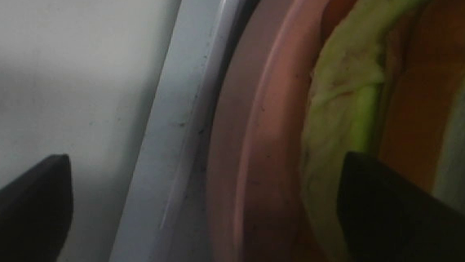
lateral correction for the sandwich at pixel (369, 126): right
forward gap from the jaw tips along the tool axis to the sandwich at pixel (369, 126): 0.04 meters
